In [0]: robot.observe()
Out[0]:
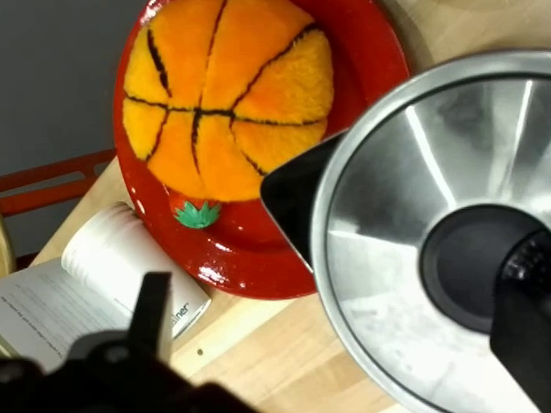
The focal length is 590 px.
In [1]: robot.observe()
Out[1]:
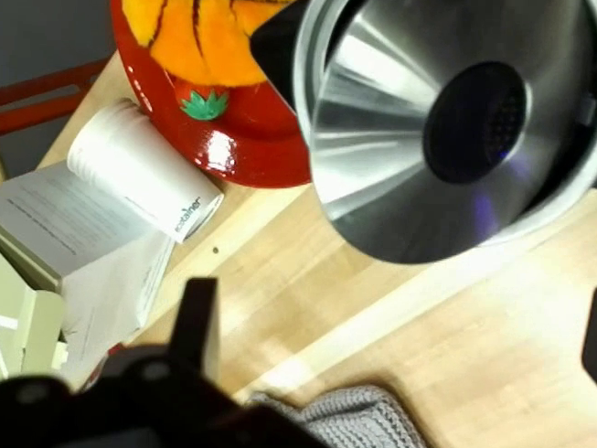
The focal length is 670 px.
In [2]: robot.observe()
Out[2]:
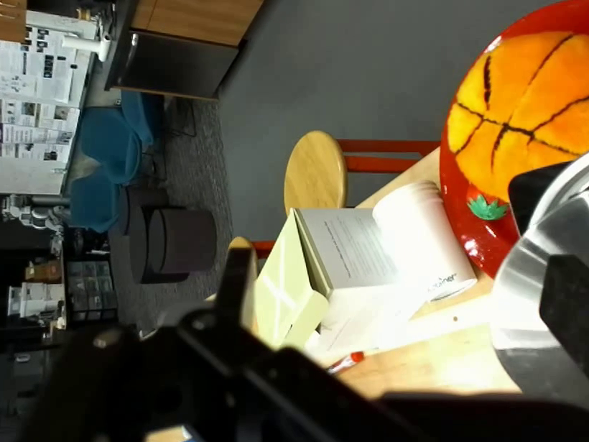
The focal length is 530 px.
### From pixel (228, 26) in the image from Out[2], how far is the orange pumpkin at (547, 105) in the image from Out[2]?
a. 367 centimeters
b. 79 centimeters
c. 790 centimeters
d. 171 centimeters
a

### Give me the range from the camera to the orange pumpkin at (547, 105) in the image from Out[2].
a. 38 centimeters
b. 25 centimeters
a

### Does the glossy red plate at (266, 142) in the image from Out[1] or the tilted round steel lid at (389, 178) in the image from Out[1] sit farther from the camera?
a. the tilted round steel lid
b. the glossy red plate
b

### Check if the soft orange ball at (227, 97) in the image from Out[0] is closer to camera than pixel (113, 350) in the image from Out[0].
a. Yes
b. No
b

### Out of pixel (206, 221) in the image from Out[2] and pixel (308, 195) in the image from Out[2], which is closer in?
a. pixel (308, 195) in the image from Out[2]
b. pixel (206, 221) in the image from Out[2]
a

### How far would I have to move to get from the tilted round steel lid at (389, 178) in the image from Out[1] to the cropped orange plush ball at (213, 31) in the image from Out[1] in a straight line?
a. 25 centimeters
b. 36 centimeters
a

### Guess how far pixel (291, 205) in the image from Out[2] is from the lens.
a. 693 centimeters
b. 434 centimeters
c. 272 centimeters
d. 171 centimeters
d

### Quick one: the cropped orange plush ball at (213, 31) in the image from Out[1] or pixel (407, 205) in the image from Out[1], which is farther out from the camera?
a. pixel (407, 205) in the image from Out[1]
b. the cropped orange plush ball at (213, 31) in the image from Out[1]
b

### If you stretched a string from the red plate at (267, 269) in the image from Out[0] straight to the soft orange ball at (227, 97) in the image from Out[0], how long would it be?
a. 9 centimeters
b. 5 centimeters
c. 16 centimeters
c

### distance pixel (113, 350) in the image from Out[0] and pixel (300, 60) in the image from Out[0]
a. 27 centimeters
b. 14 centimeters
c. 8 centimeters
a

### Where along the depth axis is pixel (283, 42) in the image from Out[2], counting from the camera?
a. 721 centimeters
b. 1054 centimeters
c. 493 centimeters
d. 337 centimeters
d

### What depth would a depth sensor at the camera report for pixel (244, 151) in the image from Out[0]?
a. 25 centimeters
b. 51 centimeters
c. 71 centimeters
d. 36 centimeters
d

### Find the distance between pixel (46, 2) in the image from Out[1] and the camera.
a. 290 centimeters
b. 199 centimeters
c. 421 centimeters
b

